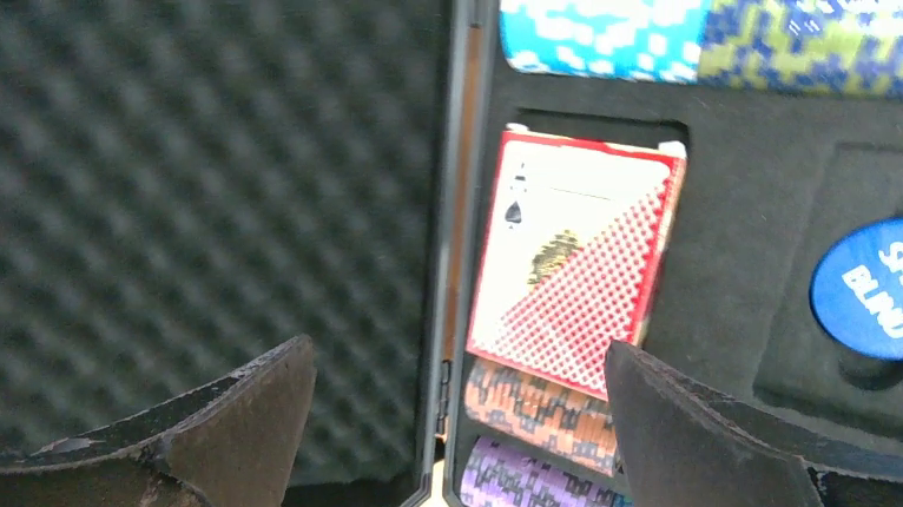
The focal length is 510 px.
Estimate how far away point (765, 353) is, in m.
0.185
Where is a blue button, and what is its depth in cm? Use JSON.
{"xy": [883, 276], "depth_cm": 16.9}
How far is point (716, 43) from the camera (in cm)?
14.7
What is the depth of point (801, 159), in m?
0.157
